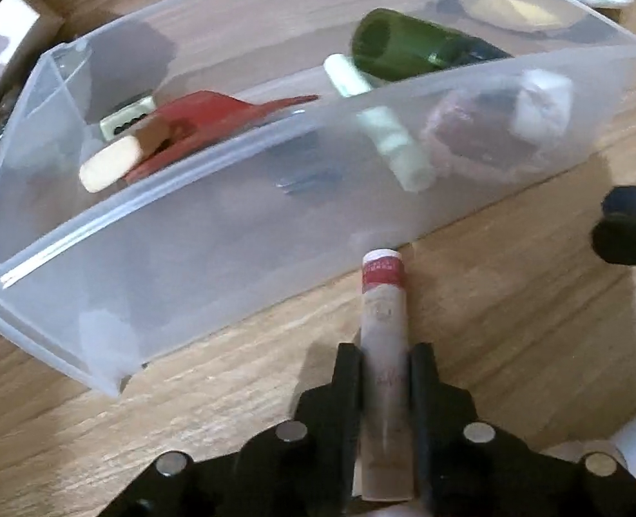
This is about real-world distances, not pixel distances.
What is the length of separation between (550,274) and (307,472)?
11.9 cm

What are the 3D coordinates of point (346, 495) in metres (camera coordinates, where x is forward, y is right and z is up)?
(0.069, 0.004, -0.047)

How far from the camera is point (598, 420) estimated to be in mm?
102

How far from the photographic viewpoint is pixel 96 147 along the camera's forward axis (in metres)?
0.191

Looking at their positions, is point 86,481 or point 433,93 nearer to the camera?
point 433,93

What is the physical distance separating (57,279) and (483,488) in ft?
0.347

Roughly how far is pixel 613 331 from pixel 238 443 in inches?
5.61

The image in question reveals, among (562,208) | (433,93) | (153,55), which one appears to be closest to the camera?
(433,93)

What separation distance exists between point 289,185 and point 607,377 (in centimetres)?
12.6

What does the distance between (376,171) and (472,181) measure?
0.048 m

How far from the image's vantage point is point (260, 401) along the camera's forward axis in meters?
0.127

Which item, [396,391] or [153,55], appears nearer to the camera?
[396,391]

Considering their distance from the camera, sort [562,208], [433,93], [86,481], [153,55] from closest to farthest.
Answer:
[433,93] < [86,481] < [562,208] < [153,55]

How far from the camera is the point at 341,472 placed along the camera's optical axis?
72 mm

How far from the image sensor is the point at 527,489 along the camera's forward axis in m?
0.055

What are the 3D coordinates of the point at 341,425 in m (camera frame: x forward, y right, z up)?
(0.085, 0.004, -0.038)

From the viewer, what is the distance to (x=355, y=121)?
9.0 cm

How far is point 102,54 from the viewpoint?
17.2cm

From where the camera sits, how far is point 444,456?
0.235ft

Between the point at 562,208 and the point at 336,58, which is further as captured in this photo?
the point at 336,58

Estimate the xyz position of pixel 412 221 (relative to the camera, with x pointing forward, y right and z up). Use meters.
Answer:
(0.142, 0.035, 0.014)

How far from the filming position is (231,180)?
0.290 ft

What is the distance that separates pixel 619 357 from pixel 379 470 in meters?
0.098
